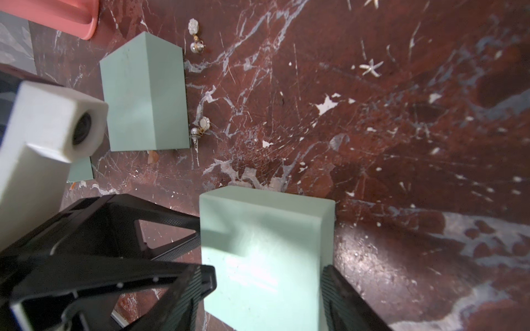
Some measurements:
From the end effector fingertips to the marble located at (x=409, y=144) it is 0.101 m.
